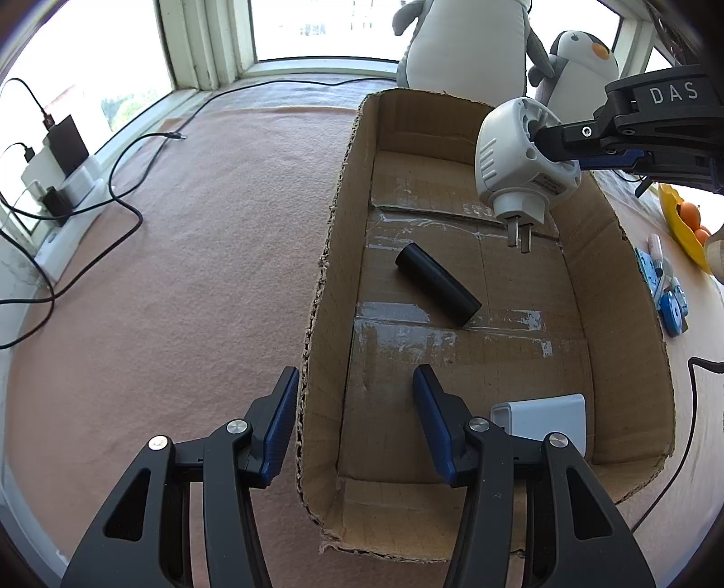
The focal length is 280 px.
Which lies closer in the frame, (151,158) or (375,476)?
(375,476)

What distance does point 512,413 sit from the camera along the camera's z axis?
0.322 feet

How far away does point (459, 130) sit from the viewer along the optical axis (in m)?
0.19

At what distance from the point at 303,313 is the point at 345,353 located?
0.04 metres

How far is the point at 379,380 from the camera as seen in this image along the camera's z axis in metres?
0.13

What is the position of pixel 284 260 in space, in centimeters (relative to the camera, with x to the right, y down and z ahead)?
(-4.4, -2.5, 16.6)

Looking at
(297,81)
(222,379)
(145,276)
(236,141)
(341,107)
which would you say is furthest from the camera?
(297,81)

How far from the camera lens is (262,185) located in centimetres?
20.0

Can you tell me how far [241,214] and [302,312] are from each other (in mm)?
95

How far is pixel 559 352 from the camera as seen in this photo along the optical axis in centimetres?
13.5

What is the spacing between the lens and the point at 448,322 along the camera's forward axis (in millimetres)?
143

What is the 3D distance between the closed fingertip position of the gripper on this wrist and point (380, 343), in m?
0.02

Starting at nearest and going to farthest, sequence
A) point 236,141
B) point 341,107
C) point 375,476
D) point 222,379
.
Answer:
point 375,476 → point 222,379 → point 236,141 → point 341,107

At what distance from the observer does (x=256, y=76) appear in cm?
36.3

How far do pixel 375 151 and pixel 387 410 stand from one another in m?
0.20

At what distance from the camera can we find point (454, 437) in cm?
7.2

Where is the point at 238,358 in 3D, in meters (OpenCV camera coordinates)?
(-0.063, 0.030, 0.136)

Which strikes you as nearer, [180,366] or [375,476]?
[375,476]

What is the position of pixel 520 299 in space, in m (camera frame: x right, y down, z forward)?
(0.101, -0.001, 0.152)

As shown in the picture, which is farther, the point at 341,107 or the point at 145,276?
the point at 341,107

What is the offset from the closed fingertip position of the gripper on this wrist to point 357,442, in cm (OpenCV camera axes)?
(0.0, 2.8, -1.6)

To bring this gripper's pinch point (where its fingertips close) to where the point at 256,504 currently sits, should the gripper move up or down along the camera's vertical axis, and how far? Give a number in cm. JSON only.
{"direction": "down", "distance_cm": 6.2}

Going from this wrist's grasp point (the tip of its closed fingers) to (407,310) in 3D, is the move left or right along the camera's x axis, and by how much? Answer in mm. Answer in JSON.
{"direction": "right", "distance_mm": 27}

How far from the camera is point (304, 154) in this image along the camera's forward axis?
0.22 m

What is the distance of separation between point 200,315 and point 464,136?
0.24m

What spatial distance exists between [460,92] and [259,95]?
0.28 meters

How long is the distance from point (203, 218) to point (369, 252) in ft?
0.43
